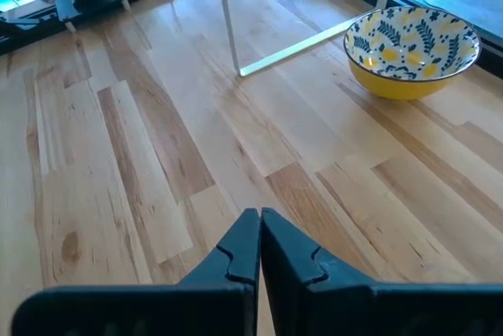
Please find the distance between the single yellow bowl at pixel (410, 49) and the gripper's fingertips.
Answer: 331 mm
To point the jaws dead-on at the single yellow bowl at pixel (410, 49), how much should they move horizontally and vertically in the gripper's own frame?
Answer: right by 187 mm and up by 62 mm
